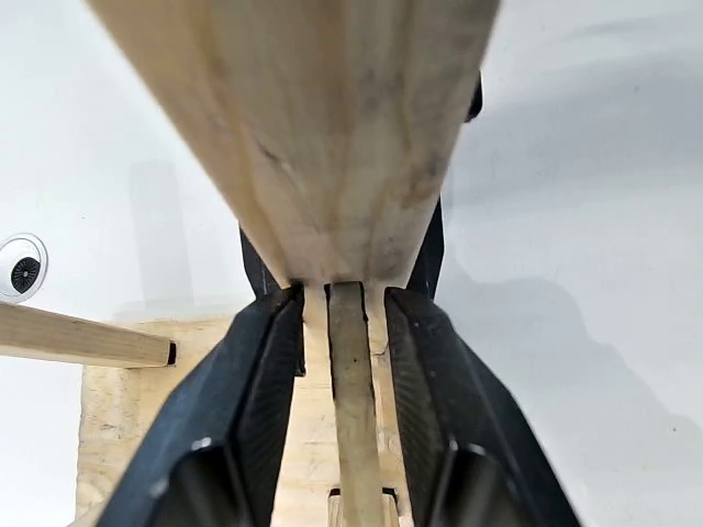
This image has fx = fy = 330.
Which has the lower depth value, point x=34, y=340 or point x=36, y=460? Looks like point x=34, y=340.
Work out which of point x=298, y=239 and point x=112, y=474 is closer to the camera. Point x=298, y=239, it seems.
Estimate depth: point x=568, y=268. Around 0.218 metres.
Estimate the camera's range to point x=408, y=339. 0.070 metres from the camera.
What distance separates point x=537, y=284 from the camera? Close to 0.218 metres.
